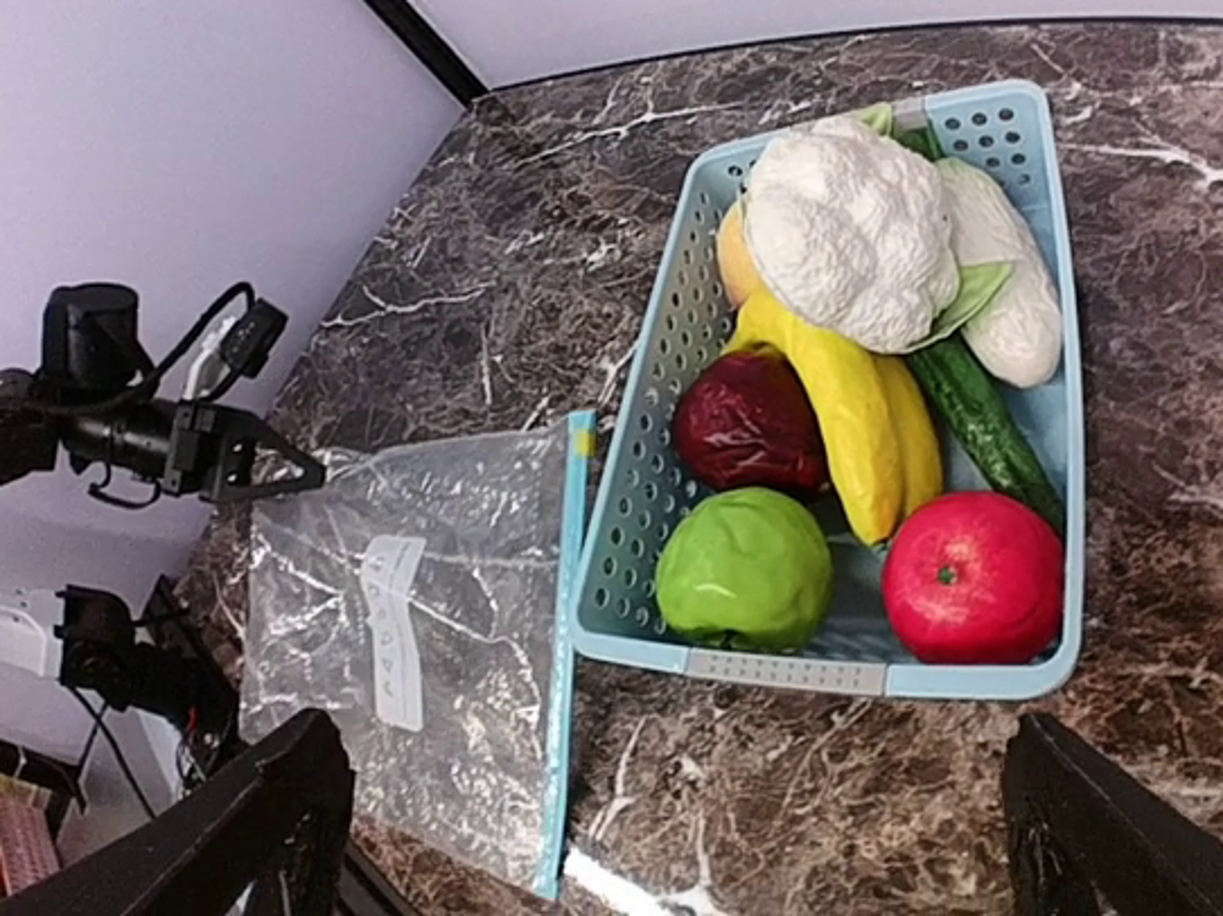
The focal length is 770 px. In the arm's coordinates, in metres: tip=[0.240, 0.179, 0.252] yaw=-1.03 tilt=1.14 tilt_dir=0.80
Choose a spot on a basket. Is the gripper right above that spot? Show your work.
Basket: at (993, 127)
Where the gripper would land: (975, 810)
Offset right in the image ≈ 0.089 m
Offset up in the image ≈ 0.308 m
Image right, in the arm's axes = (cos(yaw), sin(yaw)) = (cos(-1.03), sin(-1.03)) = (0.515, -0.857)
Image up, in the arm's axes = (-sin(yaw), cos(yaw)) = (0.857, 0.515)
Move = offset right × image right + offset up × image up = 0.089 × (0.515, -0.857) + 0.308 × (0.857, 0.515) = (0.310, 0.082) m
Goal = tip + move = (0.240, 0.179) + (0.310, 0.082) = (0.550, 0.261) m
Length of the move = √(0.310² + 0.082²) = 0.321 m
Lined up (within 0.02 m)? 0.321 ≥ 0.02, so no
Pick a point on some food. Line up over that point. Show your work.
Food: at (743, 576)
Where the gripper would land: (975, 810)
Offset right in the image ≈ -0.068 m
Offset up in the image ≈ 0.099 m
Image right, in the arm's axes = (cos(yaw), sin(yaw)) = (cos(-1.03), sin(-1.03)) = (0.515, -0.857)
Image up, in the arm's axes = (-sin(yaw), cos(yaw)) = (0.857, 0.515)
Move = offset right × image right + offset up × image up = -0.068 × (0.515, -0.857) + 0.099 × (0.857, 0.515) = (0.050, 0.109) m
Goal = tip + move = (0.240, 0.179) + (0.050, 0.109) = (0.290, 0.288) m
Length of the move = √(0.050² + 0.109²) = 0.120 m
Lined up to begin with (within 0.02 m)? 0.120 ≥ 0.02, so no
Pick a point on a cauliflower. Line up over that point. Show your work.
Cauliflower: at (847, 217)
Where the gripper would land: (975, 810)
Offset right in the image ≈ 0.011 m (measured in the arm's xy plane; from this camera angle, the point appears left of the landing spot)
Offset up in the image ≈ 0.220 m
Image right, in the arm's axes = (cos(yaw), sin(yaw)) = (cos(-1.03), sin(-1.03)) = (0.515, -0.857)
Image up, in the arm's axes = (-sin(yaw), cos(yaw)) = (0.857, 0.515)
Move = offset right × image right + offset up × image up = 0.011 × (0.515, -0.857) + 0.220 × (0.857, 0.515) = (0.194, 0.104) m
Goal = tip + move = (0.240, 0.179) + (0.194, 0.104) = (0.434, 0.283) m
Length of the move = √(0.194² + 0.104²) = 0.220 m
Lined up to begin with (within 0.02 m)? 0.220 ≥ 0.02, so no
